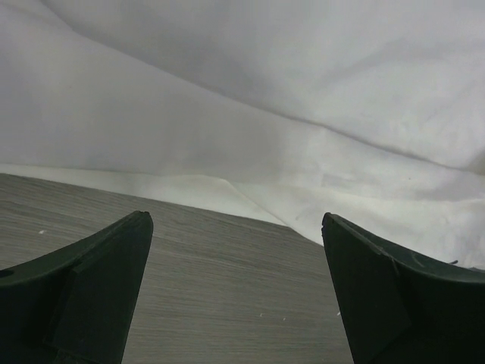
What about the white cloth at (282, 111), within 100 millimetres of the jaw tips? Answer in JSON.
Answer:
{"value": true}
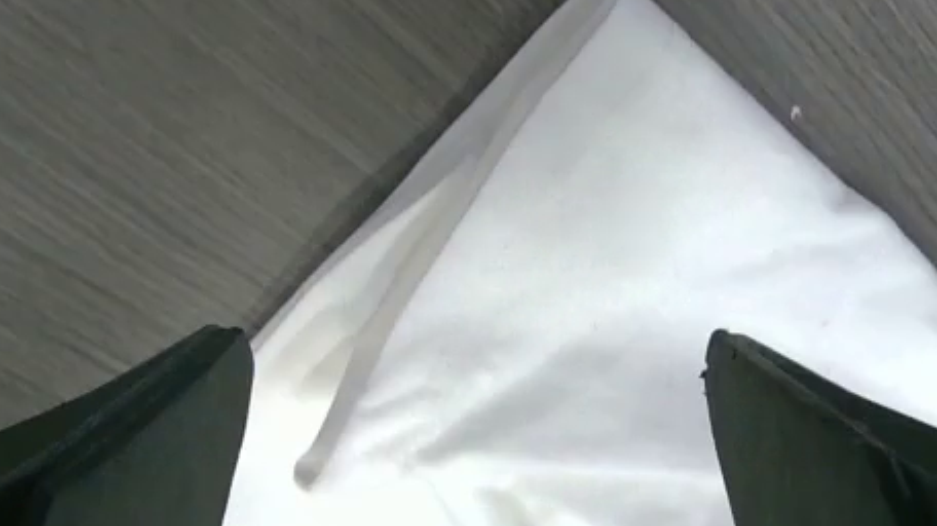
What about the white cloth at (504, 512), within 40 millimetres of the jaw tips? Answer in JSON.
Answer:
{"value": false}
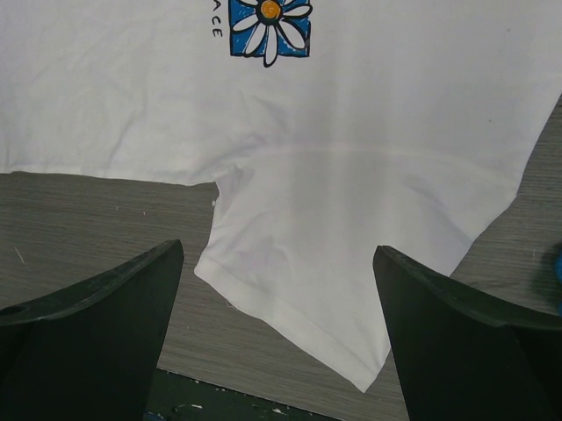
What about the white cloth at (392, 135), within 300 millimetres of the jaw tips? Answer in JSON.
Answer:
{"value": true}
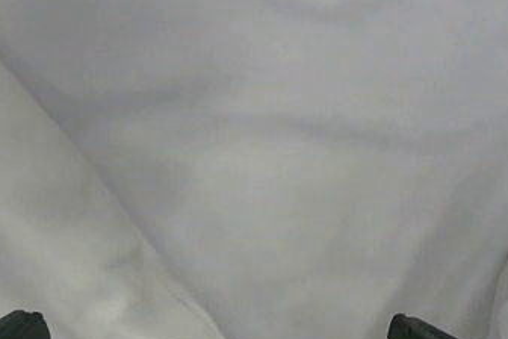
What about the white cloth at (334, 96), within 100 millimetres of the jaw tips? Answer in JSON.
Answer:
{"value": false}
